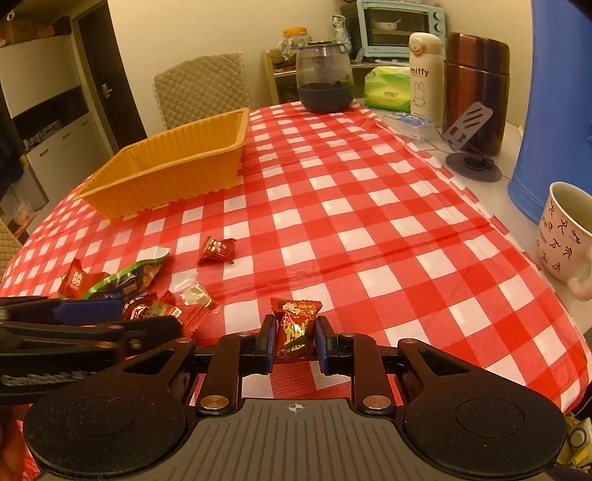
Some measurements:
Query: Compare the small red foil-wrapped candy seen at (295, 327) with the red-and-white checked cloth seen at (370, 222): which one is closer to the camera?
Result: The small red foil-wrapped candy
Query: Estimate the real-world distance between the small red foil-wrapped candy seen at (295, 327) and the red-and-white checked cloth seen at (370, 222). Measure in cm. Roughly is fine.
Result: Approximately 17 centimetres
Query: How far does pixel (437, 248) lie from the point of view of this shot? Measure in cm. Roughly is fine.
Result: Approximately 23 centimetres
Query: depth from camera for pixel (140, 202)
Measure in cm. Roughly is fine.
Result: Approximately 34 centimetres
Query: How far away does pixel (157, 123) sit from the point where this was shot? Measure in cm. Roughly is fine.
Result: Approximately 128 centimetres
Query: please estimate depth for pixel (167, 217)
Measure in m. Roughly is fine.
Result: Approximately 0.33 metres
